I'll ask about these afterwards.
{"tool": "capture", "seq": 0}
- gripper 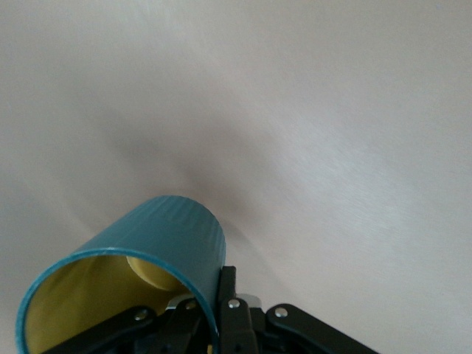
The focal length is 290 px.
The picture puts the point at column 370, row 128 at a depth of 22.1 cm.
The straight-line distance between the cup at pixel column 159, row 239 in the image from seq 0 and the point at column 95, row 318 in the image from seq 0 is 7.5 cm.
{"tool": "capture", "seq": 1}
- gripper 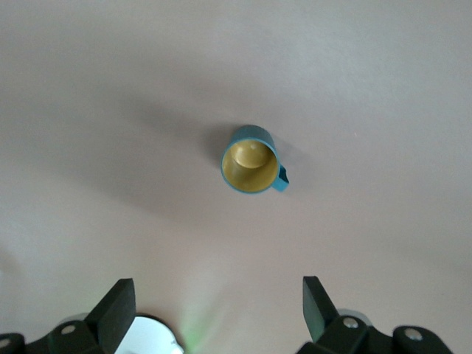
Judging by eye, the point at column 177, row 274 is 59.6 cm from the camera.
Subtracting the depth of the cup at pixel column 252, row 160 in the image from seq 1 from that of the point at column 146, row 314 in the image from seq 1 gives 17.2 cm.
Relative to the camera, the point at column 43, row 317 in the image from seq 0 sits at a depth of 12.8 cm.
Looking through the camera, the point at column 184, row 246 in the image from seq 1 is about 56.7 cm away.
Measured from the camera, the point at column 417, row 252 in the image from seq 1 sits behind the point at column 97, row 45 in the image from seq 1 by 8.5 cm.
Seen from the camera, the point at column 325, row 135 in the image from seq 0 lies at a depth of 22.4 cm.
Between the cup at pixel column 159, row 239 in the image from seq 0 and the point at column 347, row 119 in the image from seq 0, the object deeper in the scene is the point at column 347, row 119 in the image from seq 0.
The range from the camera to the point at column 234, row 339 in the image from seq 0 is 8.9 cm.
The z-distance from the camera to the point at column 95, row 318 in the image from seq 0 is 15.8 cm.
